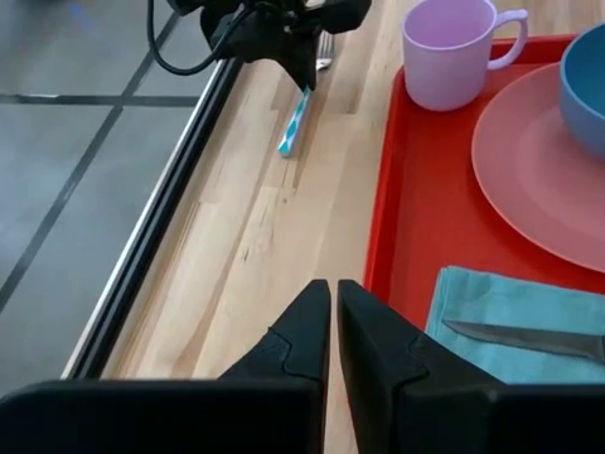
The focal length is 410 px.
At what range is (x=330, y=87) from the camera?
523 millimetres

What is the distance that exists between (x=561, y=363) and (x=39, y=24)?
3.631m

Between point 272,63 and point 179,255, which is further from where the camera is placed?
point 272,63

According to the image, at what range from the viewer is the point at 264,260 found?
41.5 cm

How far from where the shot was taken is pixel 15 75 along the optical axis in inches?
101.05

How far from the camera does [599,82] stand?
0.391 metres

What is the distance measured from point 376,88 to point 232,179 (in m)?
0.208

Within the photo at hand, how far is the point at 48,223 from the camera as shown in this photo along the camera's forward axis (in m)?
1.784

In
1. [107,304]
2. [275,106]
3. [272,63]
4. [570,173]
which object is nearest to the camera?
[570,173]

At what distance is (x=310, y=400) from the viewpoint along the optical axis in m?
0.034

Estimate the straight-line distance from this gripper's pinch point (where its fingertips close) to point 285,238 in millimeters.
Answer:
314

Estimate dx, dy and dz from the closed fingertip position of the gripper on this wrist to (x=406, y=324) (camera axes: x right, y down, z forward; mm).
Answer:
(10, -2, -32)

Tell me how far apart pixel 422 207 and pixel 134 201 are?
1.569 m

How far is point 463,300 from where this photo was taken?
33.8 centimetres

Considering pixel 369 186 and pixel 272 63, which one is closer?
pixel 369 186

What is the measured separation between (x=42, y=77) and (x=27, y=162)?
0.735 m

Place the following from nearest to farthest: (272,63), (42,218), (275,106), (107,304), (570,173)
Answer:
1. (570,173)
2. (107,304)
3. (275,106)
4. (272,63)
5. (42,218)

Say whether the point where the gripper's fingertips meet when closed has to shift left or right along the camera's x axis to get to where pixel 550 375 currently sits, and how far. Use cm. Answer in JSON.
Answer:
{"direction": "right", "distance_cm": 17.2}

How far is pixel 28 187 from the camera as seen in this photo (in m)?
1.950

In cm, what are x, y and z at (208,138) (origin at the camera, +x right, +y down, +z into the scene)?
(-12.2, -11.5, 52.9)

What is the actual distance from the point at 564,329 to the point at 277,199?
0.289m

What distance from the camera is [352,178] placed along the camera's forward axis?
1.447ft

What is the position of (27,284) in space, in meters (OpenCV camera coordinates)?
(-1.119, 0.233, 1.633)

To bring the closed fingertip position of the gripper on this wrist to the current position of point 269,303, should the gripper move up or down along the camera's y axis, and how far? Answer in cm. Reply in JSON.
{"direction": "down", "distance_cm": 5.3}

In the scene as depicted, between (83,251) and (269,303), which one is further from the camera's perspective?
(83,251)

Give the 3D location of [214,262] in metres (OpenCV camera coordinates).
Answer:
(-0.092, 0.038, 0.428)

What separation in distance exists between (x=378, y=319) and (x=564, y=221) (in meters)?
0.350
